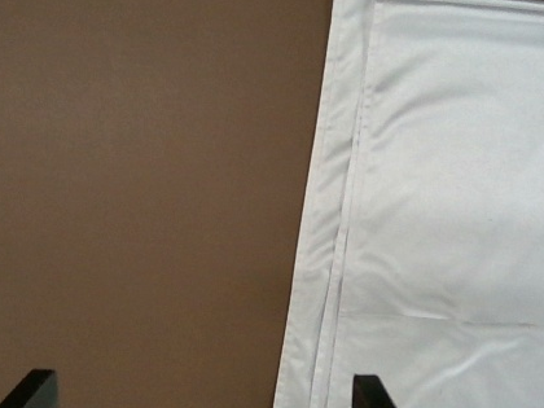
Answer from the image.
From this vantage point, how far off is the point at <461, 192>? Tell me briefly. Looks like 0.588 meters.
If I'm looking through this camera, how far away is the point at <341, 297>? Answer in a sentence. It's about 0.592 meters away.
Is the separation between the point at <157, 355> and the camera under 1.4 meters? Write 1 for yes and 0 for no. 1
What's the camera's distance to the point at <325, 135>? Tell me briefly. 0.574 meters.
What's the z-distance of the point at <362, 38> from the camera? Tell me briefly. 0.565 meters from the camera.
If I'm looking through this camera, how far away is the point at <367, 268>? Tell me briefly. Approximately 0.591 meters.
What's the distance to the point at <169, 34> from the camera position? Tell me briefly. Maybe 0.556 meters.
